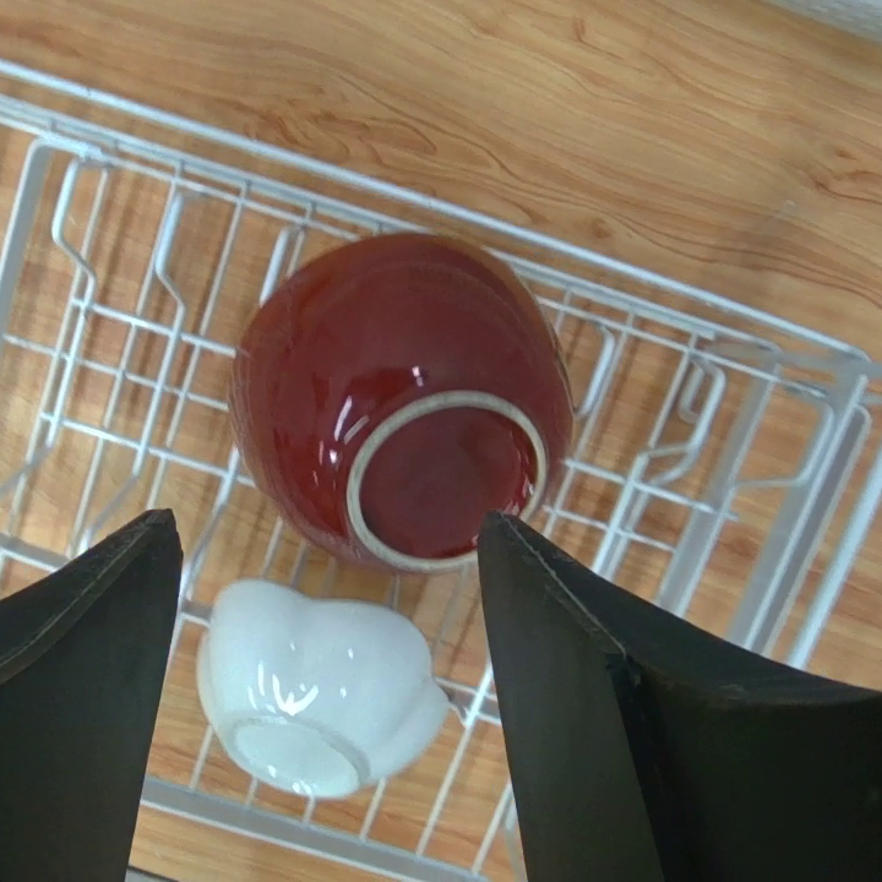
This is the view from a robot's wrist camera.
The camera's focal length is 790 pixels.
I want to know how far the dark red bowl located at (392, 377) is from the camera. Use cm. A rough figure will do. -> The camera is 22cm from the dark red bowl located at (392, 377).
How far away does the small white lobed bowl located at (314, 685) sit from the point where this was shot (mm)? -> 261mm or so.
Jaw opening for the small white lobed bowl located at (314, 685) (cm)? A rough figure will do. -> Somewhere near 9cm.
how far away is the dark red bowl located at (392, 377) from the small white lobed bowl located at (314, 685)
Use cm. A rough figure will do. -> It's about 11cm.
